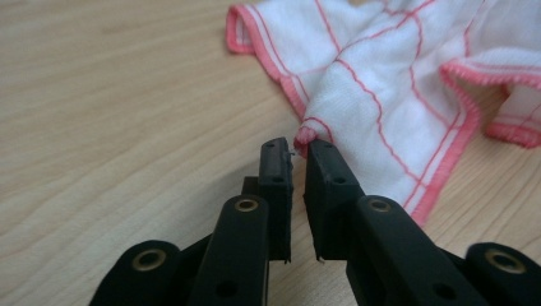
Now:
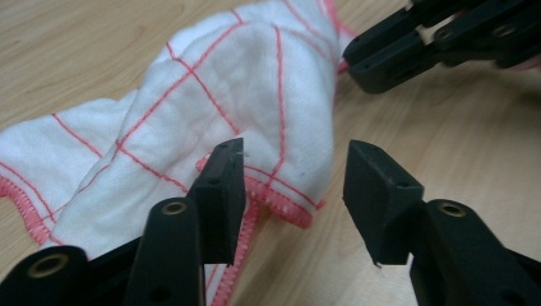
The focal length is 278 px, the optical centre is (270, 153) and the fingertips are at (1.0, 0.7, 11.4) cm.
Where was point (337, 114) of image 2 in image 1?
out of view
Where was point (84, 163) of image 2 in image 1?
[323, 47]
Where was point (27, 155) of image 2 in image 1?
[283, 25]
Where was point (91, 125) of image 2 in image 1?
[342, 14]
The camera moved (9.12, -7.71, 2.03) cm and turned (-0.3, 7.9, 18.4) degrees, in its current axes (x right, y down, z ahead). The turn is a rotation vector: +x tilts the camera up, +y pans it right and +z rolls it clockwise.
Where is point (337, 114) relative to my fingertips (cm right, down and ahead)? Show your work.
Match in image 1: out of view, so can't triangulate
Depth ≈ 18.8 cm
Right of the camera = (x − centre x) × depth ÷ focal length = (337 − 270) × 18.8 ÷ 278 = 4.5 cm
Down from the camera = (y − centre y) × depth ÷ focal length = (114 − 153) × 18.8 ÷ 278 = -2.6 cm
From the fingertips = (right, down, depth) − fingertips = (4.5, -2.6, 18.8) − (1.0, 0.7, 11.4) = (3.5, -3.3, 7.4) cm
If I closed now, would that point be between the fingertips? no
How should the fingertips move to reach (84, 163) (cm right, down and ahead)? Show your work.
Match in image 1: (323, 47)
Lens distortion: small
With the camera's turn undone = (323, 47) rotated by (0.3, -7.9, -18.4) degrees = (249, 41)
Parallax in x = 249 − 84 = 165 px
Pixels from centre = 249 − 270 = -21 px
Depth = (focal length × move right − pixels from centre × move ahead) ÷ parallax = (278 × 9.12 − (-21) × 2.03) ÷ 165 = (2535.36 − (-42.63)) ÷ 165 = 2577.99 ÷ 165 = 15.6 cm
Right of the camera = (x − centre x) × depth ÷ focal length = (84 − 270) × 15.6 ÷ 278 = -10.4 cm
Down from the camera = (y − centre y) × depth ÷ focal length = (163 − 153) × 15.6 ÷ 278 = 0.6 cm
From the fingertips = (right, down, depth) − fingertips = (-10.4, 0.6, 15.6) − (1.0, 0.7, 11.4) = (-11.4, -0.1, 4.2) cm
If I closed now, would that point be between the fingertips? no
